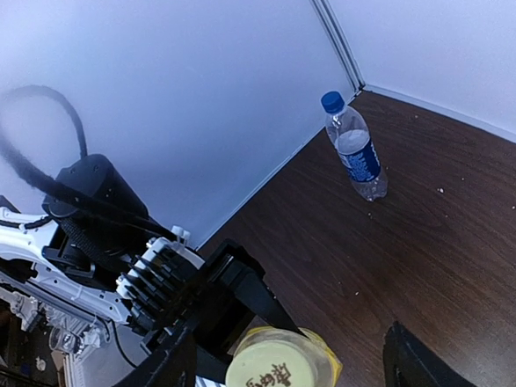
Input: If pixel rows were numbered from the bottom of the photo upward, which of the yellow cap at pixel x=270, y=369 or the blue-capped bottle at pixel x=346, y=127 would sit on a lower-numbered row?
Output: the yellow cap
Input: In a depth map from this camera where larger values mean farther, would the blue-capped bottle at pixel x=346, y=127 have a larger value than the yellow cap at pixel x=270, y=369?
Output: yes
Input: Pulled directly away from the camera, would the yellow cap at pixel x=270, y=369 lead the way ahead of the blue-capped bottle at pixel x=346, y=127?
Output: no
